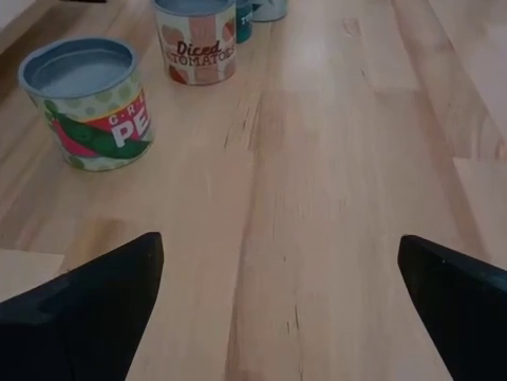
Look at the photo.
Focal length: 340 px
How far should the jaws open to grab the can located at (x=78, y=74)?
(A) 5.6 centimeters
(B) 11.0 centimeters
(A) 5.6 centimeters
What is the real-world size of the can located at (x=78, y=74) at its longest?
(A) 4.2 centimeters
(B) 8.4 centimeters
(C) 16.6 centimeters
(B) 8.4 centimeters
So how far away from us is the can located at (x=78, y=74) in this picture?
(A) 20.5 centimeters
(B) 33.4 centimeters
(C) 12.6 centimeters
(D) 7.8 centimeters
(A) 20.5 centimeters
